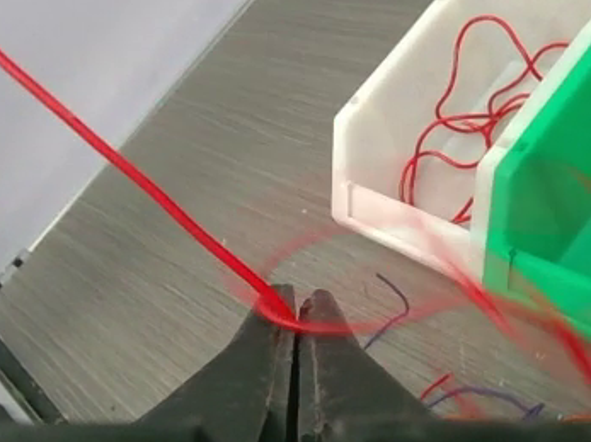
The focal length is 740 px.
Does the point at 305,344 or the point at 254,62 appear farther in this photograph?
the point at 254,62

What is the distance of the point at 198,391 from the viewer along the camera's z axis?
0.09 metres

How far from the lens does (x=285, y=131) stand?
59.8cm

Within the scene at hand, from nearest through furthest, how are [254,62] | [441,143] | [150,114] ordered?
[441,143] → [254,62] → [150,114]

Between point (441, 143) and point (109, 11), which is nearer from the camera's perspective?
point (441, 143)

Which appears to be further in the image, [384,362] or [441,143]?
[441,143]

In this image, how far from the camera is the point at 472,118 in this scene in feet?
1.56

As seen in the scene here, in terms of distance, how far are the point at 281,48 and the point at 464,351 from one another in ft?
1.24

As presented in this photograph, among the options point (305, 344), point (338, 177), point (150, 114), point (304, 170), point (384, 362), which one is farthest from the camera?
point (150, 114)

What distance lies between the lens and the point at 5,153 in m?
0.75

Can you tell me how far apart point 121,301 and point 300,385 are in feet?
1.65

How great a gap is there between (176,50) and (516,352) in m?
0.58

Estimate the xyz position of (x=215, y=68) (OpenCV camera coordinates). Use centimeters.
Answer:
(-7.8, -14.9, 72.2)

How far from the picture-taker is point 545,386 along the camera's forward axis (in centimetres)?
35.6

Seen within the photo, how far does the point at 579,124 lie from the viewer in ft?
1.19

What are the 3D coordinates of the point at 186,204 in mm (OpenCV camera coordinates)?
(-89, -13, 610)

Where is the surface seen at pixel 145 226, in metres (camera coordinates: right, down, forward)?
(-0.126, 0.005, 0.624)

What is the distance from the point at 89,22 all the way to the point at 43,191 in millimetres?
183

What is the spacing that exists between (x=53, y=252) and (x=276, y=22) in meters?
0.30

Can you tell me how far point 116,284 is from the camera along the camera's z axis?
59.7 centimetres

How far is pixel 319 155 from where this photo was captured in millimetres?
556

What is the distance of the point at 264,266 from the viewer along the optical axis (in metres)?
0.52
